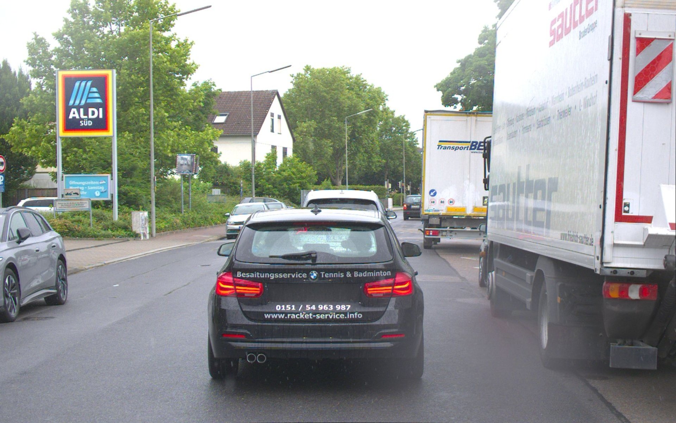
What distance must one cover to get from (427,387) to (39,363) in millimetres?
4149

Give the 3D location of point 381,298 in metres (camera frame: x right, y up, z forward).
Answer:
(0.34, -0.69, 9.13)

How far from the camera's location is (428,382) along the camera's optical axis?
32.1ft

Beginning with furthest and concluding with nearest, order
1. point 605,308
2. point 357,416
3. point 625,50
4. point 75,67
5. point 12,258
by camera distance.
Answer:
point 75,67, point 12,258, point 605,308, point 357,416, point 625,50

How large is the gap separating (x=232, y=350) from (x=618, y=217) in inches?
119

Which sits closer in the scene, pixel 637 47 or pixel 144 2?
pixel 637 47

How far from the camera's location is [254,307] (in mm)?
9102

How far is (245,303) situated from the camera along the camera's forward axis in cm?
918

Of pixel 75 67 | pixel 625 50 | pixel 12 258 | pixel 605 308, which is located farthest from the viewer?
pixel 75 67

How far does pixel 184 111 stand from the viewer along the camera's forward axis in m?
63.7

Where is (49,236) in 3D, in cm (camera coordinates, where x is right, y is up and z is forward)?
(-418, -43, 1763)

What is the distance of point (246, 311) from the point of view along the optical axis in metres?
9.11

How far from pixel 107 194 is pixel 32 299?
29063 mm

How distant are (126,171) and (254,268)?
120ft

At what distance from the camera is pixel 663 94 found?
8.01 meters

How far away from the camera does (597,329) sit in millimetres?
10343

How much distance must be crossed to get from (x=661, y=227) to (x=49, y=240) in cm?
1150

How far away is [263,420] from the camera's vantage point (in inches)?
334

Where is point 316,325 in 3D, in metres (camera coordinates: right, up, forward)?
(-0.15, -0.88, 9.05)

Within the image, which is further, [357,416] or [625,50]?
[357,416]

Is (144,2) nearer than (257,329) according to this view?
No

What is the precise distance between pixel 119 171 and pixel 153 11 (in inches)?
540

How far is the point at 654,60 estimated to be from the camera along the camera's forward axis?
802 cm
